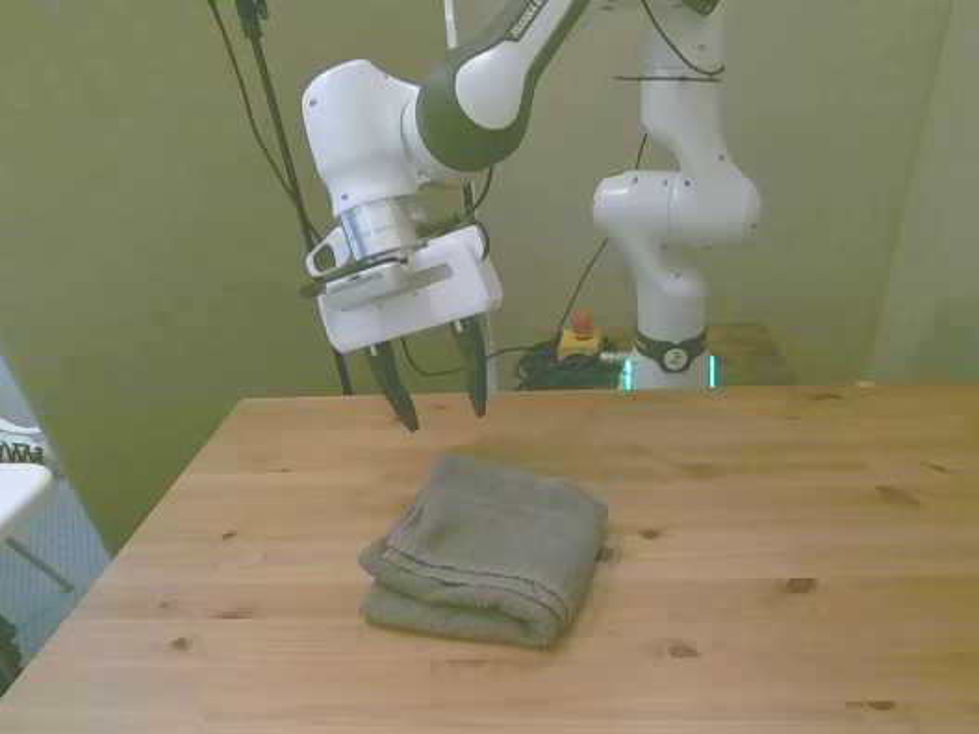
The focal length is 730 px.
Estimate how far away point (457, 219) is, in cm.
68.9
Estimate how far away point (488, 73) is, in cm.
63.6
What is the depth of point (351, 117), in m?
0.66
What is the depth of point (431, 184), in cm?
75.0
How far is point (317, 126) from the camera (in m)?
0.67
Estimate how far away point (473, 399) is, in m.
0.74
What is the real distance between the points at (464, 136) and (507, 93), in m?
0.06
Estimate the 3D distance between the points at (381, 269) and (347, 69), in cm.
17.8
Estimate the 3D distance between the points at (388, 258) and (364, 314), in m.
0.07
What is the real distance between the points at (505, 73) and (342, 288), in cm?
26.2
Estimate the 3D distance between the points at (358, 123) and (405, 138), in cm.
5.0
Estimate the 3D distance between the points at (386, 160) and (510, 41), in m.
0.15
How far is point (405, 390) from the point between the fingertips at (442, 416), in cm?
5.3
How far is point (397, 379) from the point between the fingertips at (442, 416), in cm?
6.2
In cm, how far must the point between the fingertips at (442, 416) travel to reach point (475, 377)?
6.3
